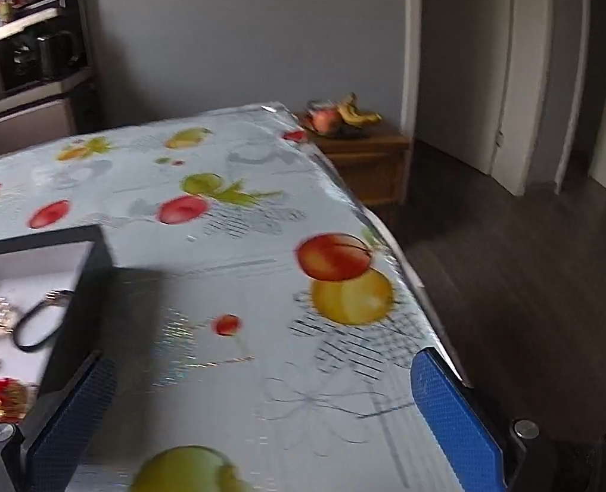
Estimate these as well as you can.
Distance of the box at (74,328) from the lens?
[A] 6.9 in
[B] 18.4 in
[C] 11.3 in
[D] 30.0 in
[A] 6.9 in
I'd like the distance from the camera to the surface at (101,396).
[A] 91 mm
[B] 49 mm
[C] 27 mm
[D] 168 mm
[A] 91 mm
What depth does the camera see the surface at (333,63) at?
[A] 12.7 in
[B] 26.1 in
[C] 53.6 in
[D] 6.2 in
[C] 53.6 in
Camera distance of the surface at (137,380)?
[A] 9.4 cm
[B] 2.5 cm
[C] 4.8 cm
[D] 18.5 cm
[D] 18.5 cm
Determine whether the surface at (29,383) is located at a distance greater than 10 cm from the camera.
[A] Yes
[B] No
[A] Yes
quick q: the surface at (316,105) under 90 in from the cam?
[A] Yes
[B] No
[A] Yes
